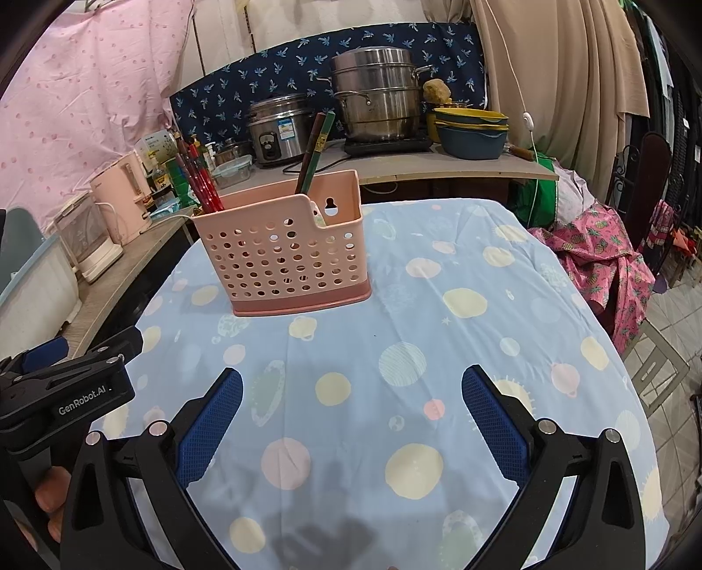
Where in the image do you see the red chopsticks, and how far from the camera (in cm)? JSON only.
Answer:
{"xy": [202, 180], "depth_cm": 27.4}

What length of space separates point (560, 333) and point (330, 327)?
10.63 inches

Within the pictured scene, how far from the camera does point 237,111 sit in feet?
3.133

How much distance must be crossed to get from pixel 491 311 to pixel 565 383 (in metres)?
0.121

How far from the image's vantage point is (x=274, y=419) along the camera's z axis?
0.228m

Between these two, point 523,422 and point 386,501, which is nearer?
point 523,422

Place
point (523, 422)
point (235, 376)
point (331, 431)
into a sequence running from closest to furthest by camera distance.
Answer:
point (523, 422), point (235, 376), point (331, 431)

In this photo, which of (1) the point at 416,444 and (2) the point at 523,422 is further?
(1) the point at 416,444

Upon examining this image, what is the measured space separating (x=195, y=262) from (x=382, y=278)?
368 millimetres

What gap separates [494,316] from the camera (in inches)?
10.95

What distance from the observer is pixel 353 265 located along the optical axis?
0.307m

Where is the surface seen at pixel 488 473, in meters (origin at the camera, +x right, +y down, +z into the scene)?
(0.108, 0.142, 0.162)

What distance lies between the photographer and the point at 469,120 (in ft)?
1.884

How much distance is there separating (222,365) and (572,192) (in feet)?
3.499

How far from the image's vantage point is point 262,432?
0.219 metres

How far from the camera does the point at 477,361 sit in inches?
9.48

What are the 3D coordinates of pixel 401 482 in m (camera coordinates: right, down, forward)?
(0.038, 0.146, 0.173)

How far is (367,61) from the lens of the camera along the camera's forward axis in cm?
56.8
